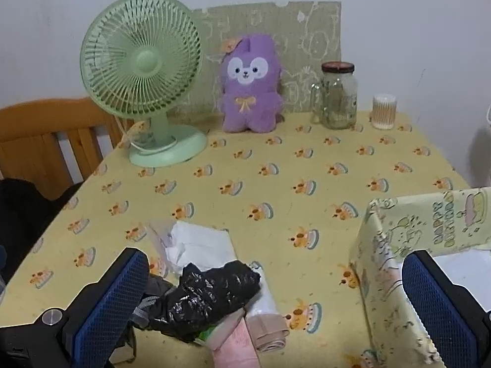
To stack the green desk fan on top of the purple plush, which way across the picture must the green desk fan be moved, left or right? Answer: Right.
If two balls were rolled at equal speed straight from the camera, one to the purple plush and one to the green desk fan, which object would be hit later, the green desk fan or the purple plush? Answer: The purple plush.
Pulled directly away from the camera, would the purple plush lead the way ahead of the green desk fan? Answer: Yes.
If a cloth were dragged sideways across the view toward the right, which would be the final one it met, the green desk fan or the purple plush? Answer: The purple plush.
